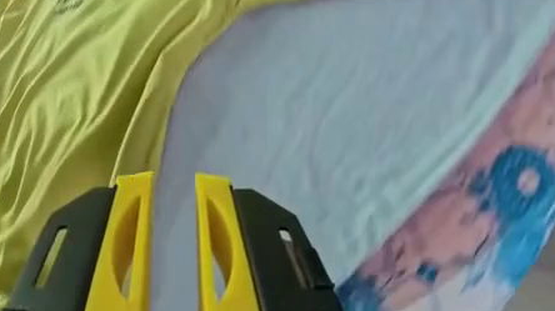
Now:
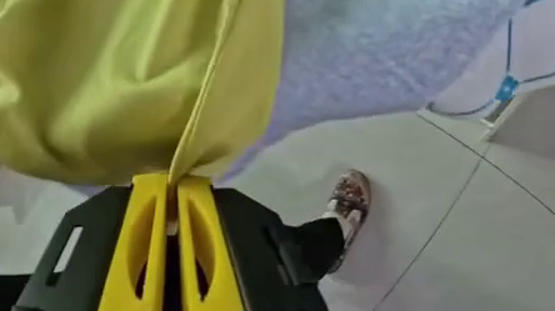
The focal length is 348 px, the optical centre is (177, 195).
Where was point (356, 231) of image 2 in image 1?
hidden
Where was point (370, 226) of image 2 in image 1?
hidden
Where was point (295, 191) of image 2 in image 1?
hidden
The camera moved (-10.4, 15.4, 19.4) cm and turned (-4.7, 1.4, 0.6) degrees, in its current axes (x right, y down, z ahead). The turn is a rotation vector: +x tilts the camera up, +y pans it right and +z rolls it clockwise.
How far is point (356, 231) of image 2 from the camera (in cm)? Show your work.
Match in image 1: hidden, so can't triangulate
Depth by eye ≈ 89.3 cm
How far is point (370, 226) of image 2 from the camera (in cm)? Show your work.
Match in image 1: hidden, so can't triangulate
Depth by eye ≈ 88.1 cm
